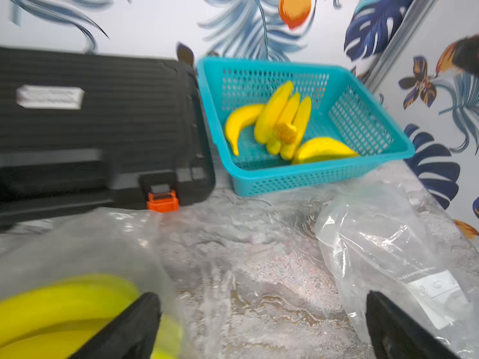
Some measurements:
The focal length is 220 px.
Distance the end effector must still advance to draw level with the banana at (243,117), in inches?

Around 15.1 in forward.

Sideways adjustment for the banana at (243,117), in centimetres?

4.1 cm left, approximately.

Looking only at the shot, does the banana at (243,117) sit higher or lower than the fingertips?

In the shot, the banana at (243,117) appears higher than the fingertips.

